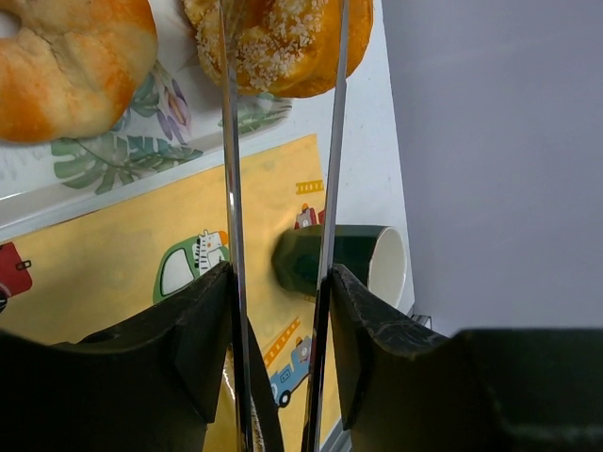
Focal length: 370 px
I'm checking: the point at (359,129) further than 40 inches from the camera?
No
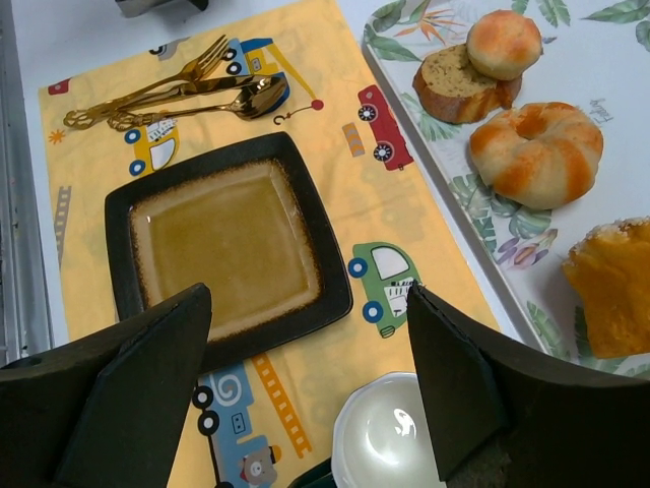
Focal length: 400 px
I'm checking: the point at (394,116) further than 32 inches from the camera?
No
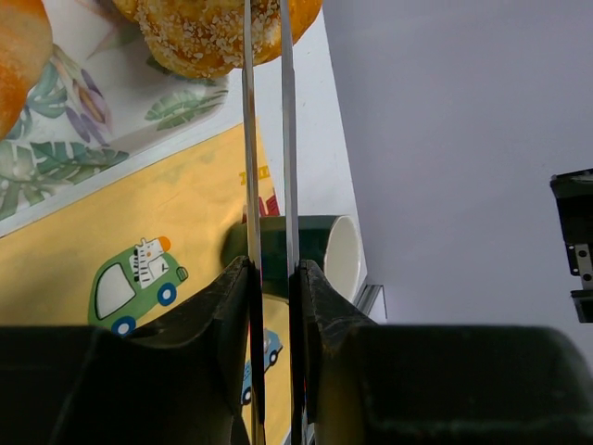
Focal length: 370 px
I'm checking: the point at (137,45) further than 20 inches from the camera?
No
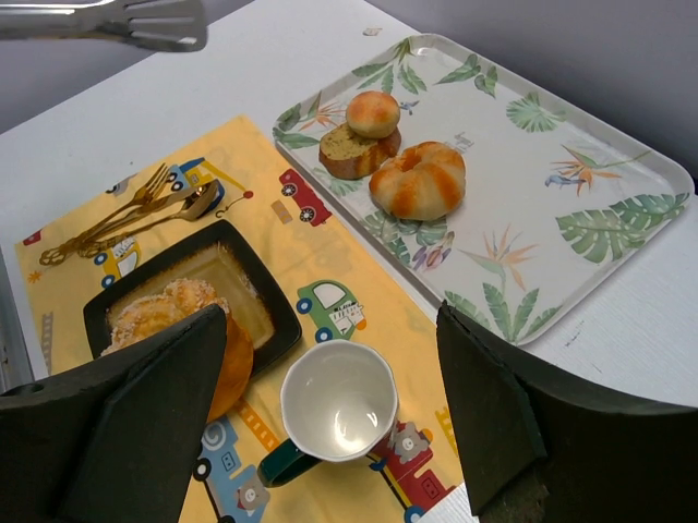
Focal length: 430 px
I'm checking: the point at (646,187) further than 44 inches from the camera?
No
